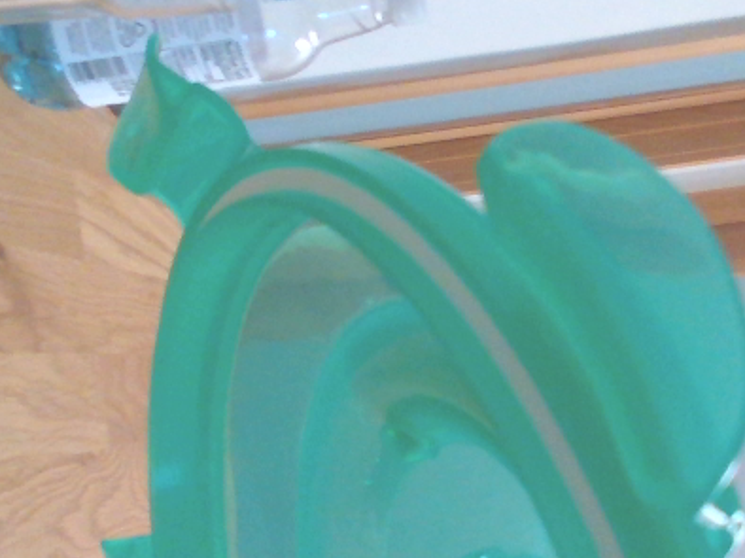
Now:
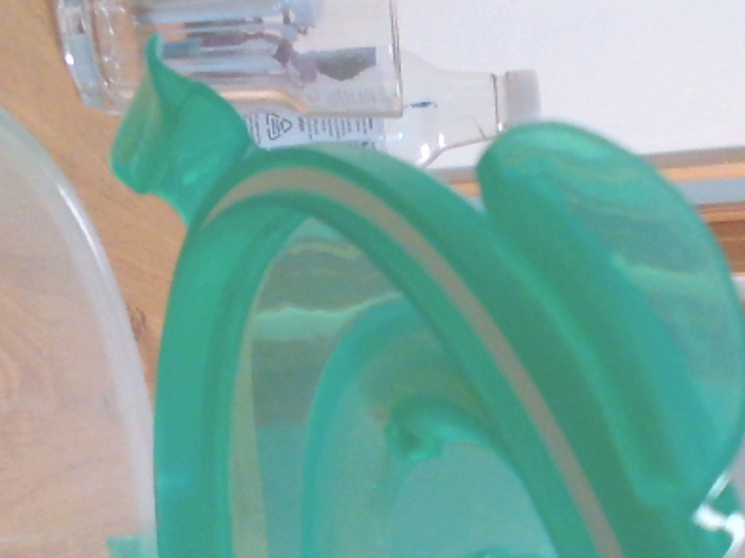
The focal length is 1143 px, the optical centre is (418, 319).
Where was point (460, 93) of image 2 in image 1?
out of view
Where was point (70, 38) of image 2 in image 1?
out of view
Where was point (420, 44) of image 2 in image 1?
out of view
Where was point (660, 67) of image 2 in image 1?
out of view
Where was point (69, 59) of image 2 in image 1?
out of view
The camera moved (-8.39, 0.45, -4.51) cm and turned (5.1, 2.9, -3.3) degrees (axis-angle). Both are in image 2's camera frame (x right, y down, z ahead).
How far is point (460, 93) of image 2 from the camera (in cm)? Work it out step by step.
Same point in image 1: out of view, so can't triangulate
Estimated depth ≈ 58.9 cm
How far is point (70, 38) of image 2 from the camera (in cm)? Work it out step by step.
Same point in image 1: out of view, so can't triangulate
Estimated depth ≈ 48.6 cm
